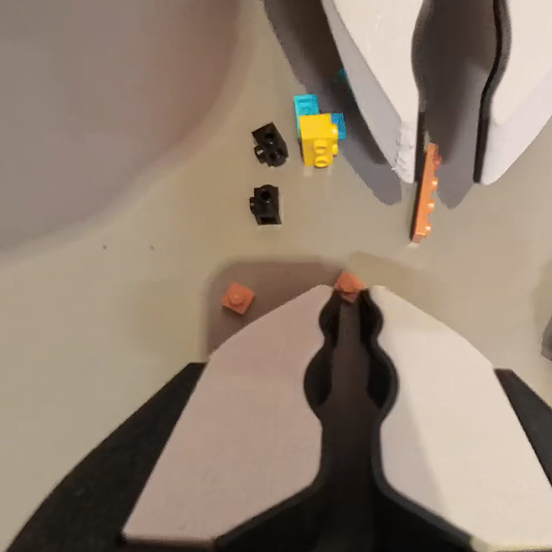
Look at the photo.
- camera depth of the spot at 327,193: 159 mm.
- distance camera to the spot at 422,17: 106 mm.
- which farther the spot at 147,502 vs the spot at 44,442: The spot at 44,442.
- closer to camera (the spot at 38,458 vs the spot at 123,168): The spot at 38,458.
